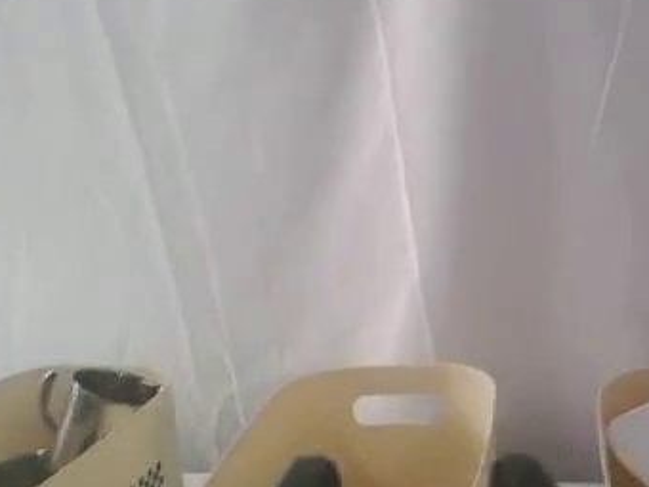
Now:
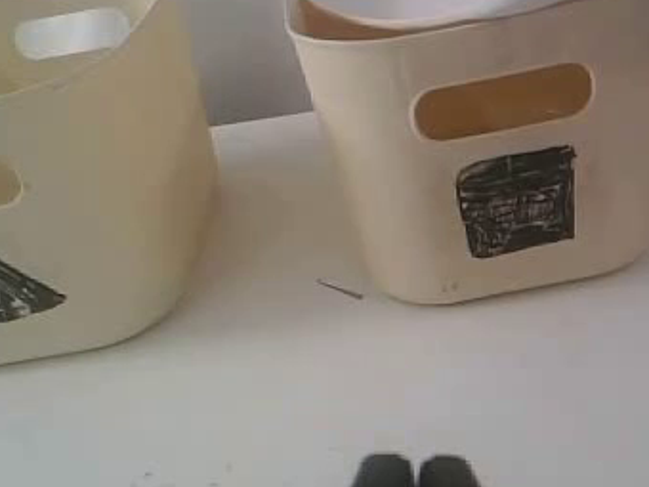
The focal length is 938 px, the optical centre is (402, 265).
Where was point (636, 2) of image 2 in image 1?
out of view
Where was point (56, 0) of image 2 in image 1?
[395, 387]
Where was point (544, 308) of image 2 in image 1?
out of view
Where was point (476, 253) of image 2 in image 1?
out of view
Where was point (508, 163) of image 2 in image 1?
out of view
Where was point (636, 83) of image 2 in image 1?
out of view
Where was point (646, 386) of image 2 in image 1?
out of view
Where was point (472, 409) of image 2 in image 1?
out of view
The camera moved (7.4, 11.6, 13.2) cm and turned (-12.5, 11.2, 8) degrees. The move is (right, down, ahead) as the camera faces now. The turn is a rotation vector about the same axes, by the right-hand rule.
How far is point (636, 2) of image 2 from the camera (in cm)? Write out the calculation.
Same point in image 1: out of view, so can't triangulate
Depth ≈ 39.1 cm
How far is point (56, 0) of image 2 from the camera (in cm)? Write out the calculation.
Same point in image 1: (395, 387)
Lens distortion: small
With the camera's turn undone = (395, 387) rotated by (12.5, -11.2, -8) degrees = (212, 195)
Disparity in y = 195 - 0 = 195 px
Pixels from centre = 195 - 265 = -70 px
Depth = (focal length · move down - pixels from centre · move ahead) / disparity = (938 · 11.6 - (-70) · 13.2) / 195 = (10880.8 - (-924)) / 195 = 11804.8 / 195 = 60.5 cm
